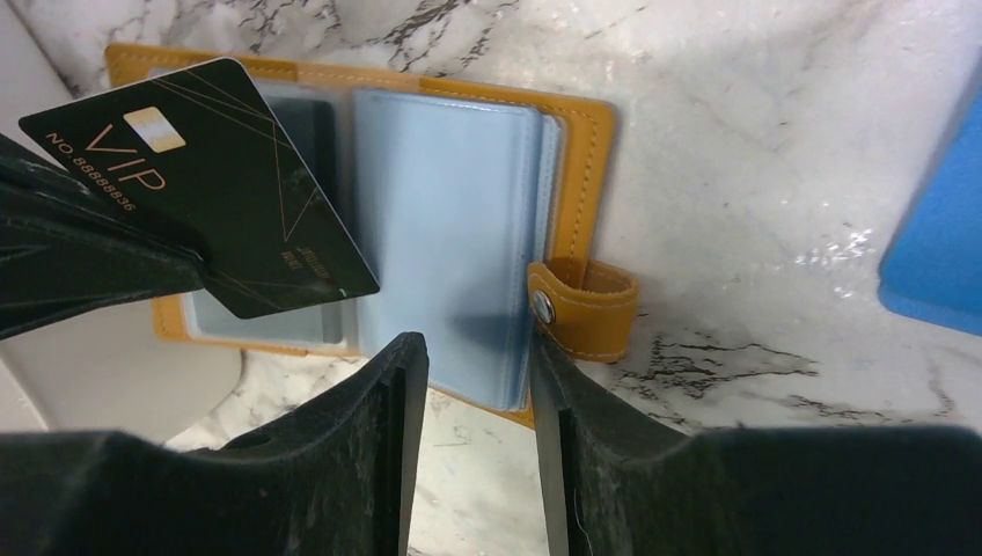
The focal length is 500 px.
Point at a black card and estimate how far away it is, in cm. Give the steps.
Location: (175, 144)
Endpoints: (122, 88), (350, 297)
Span in the image = √((350 − 122)² + (297 − 88)²) = 309 px
Actual span ≈ 8.3 cm
Depth = focal length × actual span / span in the image = 500 × 8.3 / 309 = 13.4 cm
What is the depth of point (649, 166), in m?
0.126
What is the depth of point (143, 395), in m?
0.224
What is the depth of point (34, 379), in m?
0.198
